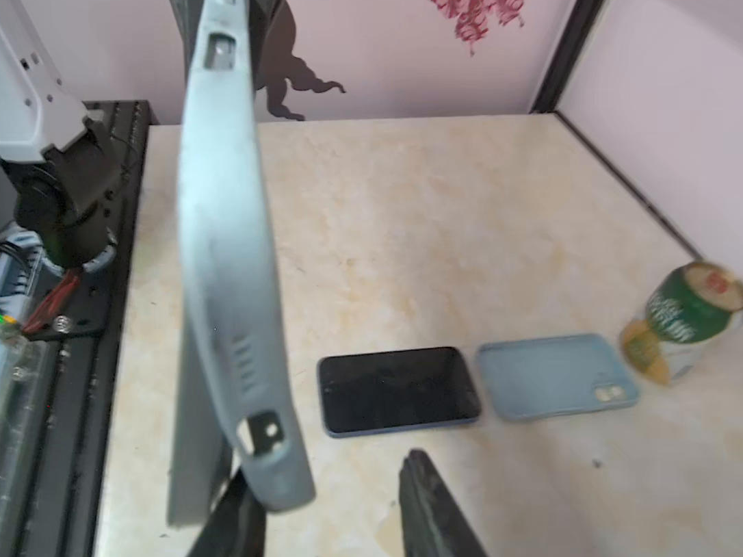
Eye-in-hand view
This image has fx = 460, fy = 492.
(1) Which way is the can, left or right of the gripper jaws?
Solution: right
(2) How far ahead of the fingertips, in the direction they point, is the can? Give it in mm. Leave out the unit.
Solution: 261
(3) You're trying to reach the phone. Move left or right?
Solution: right
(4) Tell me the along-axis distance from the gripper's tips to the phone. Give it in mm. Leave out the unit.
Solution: 251
